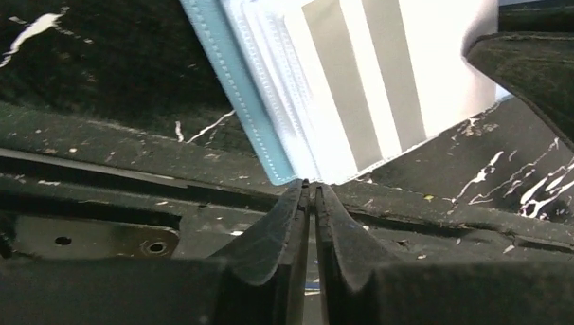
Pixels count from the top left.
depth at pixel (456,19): 14 centimeters.
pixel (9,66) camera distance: 13 centimeters.
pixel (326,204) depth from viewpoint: 12 centimeters.
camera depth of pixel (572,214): 33 centimeters.
